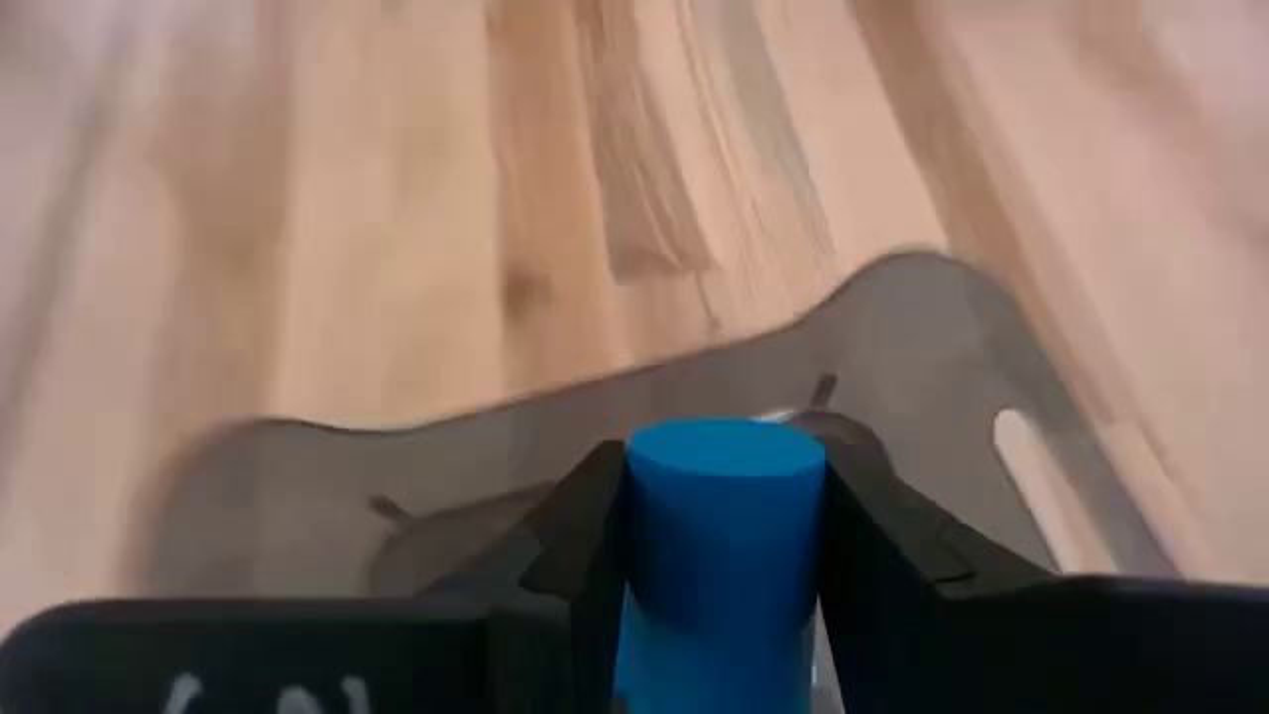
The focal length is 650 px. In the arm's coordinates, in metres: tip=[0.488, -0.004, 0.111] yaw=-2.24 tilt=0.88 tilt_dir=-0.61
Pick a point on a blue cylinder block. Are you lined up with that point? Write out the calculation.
Blue cylinder block: at (724, 536)
Spot straight below the gripper: (705, 470)
Gap right in the picture ≈ 0.002 m
Gap up in the picture ≈ -0.015 m
Picture right, in the arm's axes = (cos(yaw), sin(yaw)) = (cos(-2.24), sin(-2.24)) = (-0.620, -0.784)
Picture up, in the arm's axes = (-sin(yaw), cos(yaw)) = (0.784, -0.620)
Move = gap right · picture right + gap up · picture up = 0.002 · (-0.620, -0.784) + (-0.015) · (0.784, -0.620) = (-0.013, 0.008) m
New position = tip + move = (0.488, -0.004) + (-0.013, 0.008) = (0.475, 0.004) m
Length of the move = √((-0.013)² + 0.008²) = 0.015 m
Lined up (within 0.02 m)? 0.015 < 0.02, so yes
